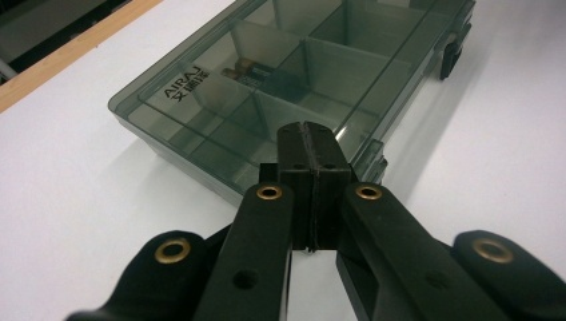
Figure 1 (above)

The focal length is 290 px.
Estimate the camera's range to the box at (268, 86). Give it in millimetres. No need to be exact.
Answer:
159 mm
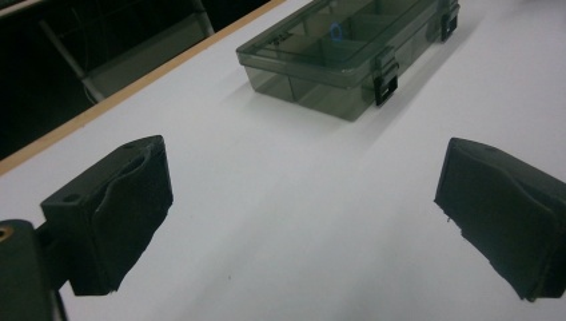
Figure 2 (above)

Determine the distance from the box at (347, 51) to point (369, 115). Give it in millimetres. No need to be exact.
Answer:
53 mm
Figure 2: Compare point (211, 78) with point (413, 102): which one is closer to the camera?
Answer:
point (413, 102)
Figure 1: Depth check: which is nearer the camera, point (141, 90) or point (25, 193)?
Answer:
point (141, 90)
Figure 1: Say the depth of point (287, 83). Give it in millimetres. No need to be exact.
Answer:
173 mm
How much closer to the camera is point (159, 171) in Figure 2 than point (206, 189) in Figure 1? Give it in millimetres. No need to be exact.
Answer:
88 mm
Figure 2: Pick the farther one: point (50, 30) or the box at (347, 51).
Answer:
point (50, 30)
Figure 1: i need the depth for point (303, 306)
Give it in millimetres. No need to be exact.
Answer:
128 mm
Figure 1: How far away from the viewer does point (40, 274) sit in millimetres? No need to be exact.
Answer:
158 mm
